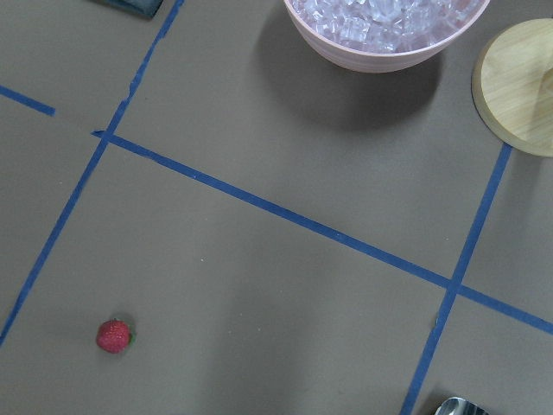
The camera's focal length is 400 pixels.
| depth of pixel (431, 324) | 38.9 cm |
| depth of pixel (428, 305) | 39.2 cm |
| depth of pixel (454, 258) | 39.8 cm |
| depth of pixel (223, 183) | 42.9 cm |
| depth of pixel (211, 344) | 40.1 cm |
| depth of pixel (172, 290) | 41.3 cm |
